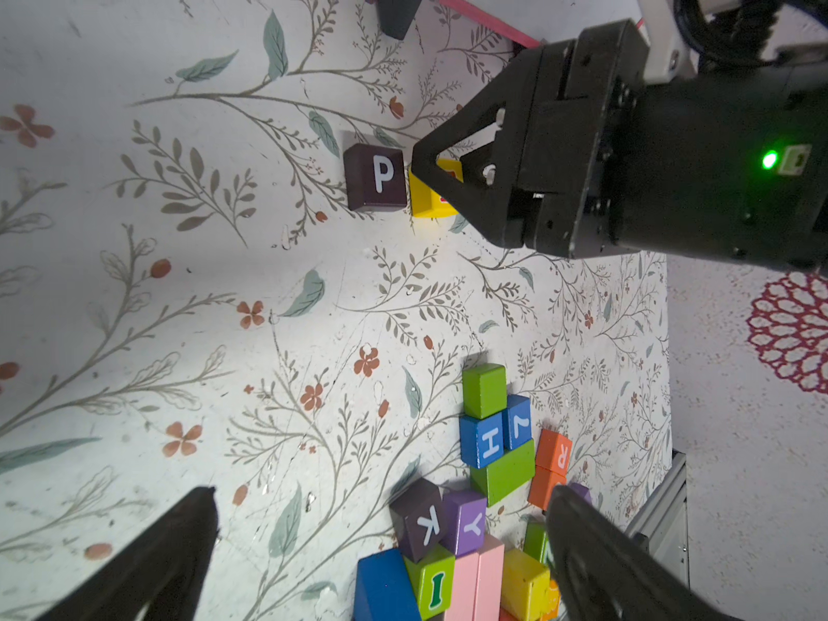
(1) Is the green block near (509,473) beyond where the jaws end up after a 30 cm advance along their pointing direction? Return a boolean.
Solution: false
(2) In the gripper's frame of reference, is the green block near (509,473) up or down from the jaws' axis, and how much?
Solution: down: 13.0 cm
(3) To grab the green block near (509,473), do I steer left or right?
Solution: right
